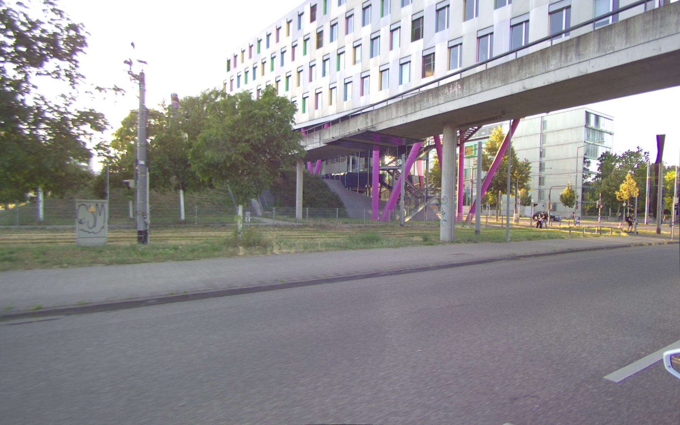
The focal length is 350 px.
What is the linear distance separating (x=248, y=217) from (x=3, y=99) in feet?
61.4

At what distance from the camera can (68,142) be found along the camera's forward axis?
8.95 m

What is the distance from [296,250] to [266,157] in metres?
4.12

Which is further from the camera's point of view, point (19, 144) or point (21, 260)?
point (19, 144)

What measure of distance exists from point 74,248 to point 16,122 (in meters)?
3.61

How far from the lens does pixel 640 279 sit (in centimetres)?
841

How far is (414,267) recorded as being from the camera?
31.8 ft

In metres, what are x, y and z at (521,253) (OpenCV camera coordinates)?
(7.13, 1.48, 13.88)

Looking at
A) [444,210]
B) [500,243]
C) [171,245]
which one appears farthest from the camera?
[444,210]

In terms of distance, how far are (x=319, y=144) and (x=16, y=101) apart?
18986 mm

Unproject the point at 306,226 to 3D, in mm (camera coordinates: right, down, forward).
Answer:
(-2617, 815, 25143)

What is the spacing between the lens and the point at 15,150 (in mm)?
8727

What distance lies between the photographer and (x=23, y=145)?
8732mm

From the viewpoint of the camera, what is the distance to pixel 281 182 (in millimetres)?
40338

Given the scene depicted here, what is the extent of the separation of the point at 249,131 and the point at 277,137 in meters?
0.99

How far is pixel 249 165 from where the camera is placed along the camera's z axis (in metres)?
11.6

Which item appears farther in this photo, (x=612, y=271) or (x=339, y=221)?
(x=339, y=221)

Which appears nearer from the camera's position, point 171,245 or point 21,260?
point 21,260

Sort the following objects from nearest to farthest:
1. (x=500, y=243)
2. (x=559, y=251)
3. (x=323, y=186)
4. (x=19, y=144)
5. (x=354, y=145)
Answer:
(x=19, y=144), (x=559, y=251), (x=500, y=243), (x=354, y=145), (x=323, y=186)

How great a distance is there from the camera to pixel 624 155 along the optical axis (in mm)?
79060

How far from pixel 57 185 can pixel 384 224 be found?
23.3 metres

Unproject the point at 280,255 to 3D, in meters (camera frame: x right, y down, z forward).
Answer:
(-1.84, 1.15, 10.30)

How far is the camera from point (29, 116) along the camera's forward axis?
9.07m
